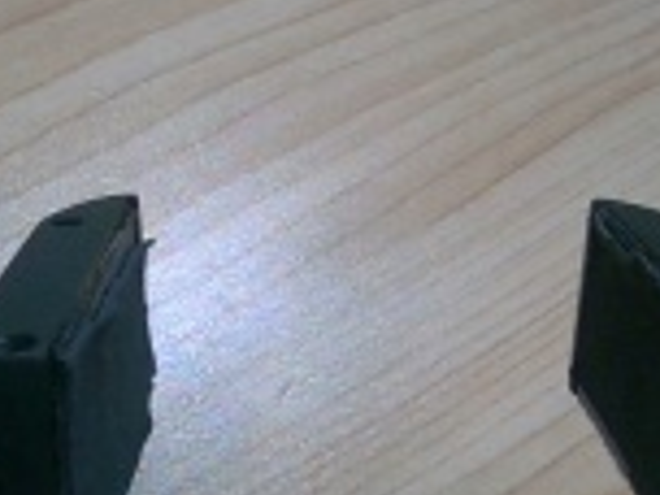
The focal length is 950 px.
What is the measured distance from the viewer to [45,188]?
13.9 cm

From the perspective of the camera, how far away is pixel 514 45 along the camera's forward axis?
7.59 inches

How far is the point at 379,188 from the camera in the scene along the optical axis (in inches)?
6.37

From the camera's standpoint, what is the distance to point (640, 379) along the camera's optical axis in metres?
0.094

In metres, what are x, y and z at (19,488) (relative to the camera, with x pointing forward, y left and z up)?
(0.075, 0.025, -0.019)

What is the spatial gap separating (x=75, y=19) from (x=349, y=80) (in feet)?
0.160

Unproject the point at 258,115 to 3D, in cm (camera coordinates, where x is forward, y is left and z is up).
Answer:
(16.1, 1.2, 2.2)

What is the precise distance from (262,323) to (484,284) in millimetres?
41

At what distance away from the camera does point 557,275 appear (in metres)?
0.166

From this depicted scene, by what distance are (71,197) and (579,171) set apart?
95mm

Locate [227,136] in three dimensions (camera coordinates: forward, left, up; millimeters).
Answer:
(156, 17, 18)

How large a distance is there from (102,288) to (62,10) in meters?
0.086

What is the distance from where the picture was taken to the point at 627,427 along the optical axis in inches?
3.85

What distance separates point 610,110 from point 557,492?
0.084 m

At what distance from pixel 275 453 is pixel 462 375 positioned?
35 millimetres

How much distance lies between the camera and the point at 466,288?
0.158m

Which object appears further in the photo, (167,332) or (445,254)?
(445,254)

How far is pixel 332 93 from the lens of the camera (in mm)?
169

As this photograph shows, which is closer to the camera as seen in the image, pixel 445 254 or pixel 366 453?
pixel 366 453

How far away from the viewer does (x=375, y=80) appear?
17.4cm
